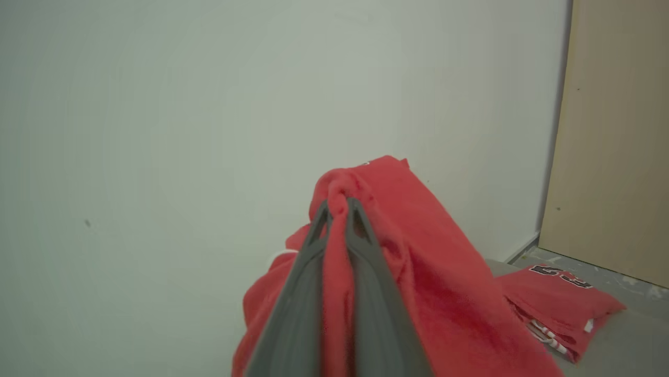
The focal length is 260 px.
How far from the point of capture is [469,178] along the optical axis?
2.370 ft

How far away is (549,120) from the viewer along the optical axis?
3.261 ft

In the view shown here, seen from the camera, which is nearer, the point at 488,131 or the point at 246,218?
the point at 246,218

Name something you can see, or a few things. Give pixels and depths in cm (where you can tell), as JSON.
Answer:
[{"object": "red garment", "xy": [429, 272]}, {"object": "white wall", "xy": [156, 131], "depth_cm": 31.2}]

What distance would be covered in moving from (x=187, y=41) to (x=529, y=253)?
1378mm

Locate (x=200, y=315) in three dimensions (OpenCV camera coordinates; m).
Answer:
(-0.201, 0.173, 0.373)

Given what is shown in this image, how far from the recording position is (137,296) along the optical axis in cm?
32.3

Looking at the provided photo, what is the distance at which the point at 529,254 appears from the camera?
1.097 metres

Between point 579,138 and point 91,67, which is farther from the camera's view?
point 579,138

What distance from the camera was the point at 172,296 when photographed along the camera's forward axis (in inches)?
13.65

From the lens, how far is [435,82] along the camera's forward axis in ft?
1.924

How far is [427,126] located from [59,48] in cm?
61.7

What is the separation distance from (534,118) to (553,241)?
56.9cm

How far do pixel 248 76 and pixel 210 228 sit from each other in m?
0.227

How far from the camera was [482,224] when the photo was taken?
2.640 feet

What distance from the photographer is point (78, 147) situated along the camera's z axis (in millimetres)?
272

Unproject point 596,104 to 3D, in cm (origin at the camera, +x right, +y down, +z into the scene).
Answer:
(94.6, -34.5, 87.2)

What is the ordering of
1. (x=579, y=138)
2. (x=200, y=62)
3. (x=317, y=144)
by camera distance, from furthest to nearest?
(x=579, y=138)
(x=317, y=144)
(x=200, y=62)
